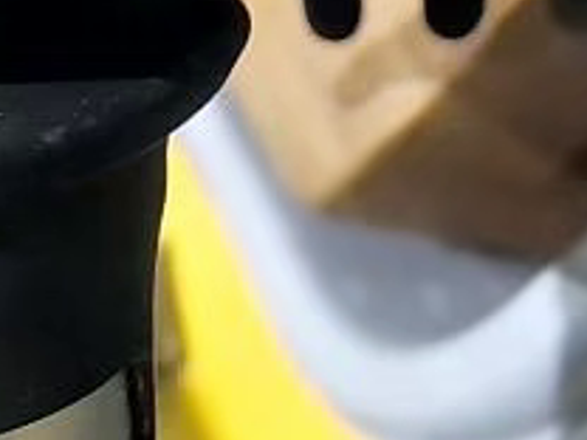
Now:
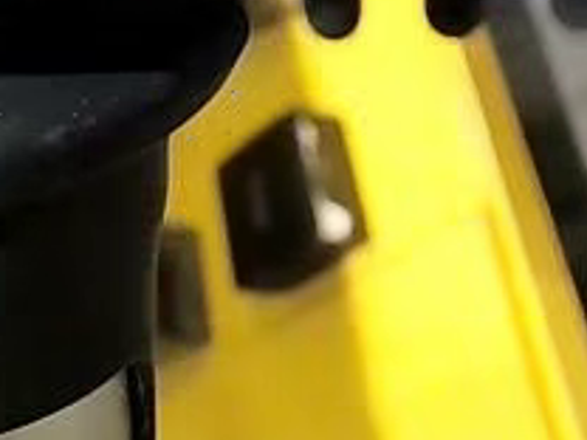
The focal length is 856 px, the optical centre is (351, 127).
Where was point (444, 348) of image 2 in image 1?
out of view
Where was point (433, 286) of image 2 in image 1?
out of view
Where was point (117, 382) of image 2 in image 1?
on the gripper
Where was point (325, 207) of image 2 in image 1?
out of view
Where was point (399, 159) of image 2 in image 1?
out of view
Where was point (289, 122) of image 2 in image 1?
out of view
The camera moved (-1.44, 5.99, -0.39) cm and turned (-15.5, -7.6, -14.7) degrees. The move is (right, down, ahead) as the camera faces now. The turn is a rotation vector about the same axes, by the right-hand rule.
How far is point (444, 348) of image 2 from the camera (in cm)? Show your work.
In image 1: out of view, so can't triangulate
Estimated depth: about 54.1 cm
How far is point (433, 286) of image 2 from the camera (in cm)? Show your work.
In image 1: out of view, so can't triangulate
Estimated depth: about 55.6 cm
